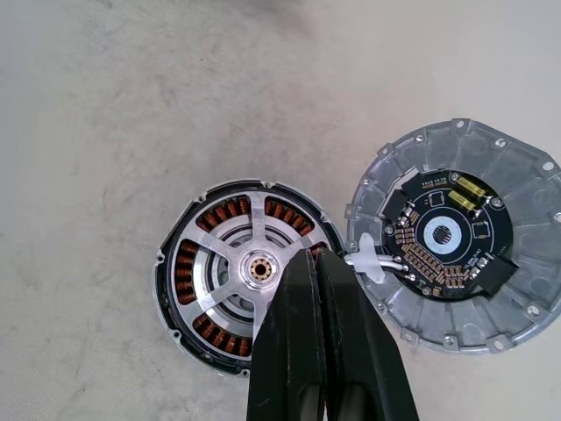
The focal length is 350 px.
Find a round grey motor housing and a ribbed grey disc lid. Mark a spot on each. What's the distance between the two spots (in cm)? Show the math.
Round grey motor housing: at (170, 298), depth ≈ 15.0 cm
Ribbed grey disc lid: at (455, 263), depth ≈ 13.1 cm
Difference in the image plane ≈ 11.6 cm
Depth difference = 15.0 − 13.1 = 1.9 cm
Straight-line distance = √(difference in the image plane² + depth difference²) = √(11.6² + 1.9²) = 11.8 cm
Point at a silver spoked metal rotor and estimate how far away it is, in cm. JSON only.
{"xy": [248, 267], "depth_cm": 15.1}
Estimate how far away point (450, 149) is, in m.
0.135
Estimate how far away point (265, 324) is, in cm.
7.2
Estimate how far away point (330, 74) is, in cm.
25.8
